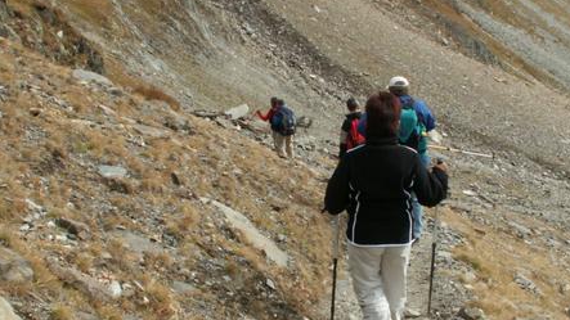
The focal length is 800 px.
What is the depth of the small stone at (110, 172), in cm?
1014.1
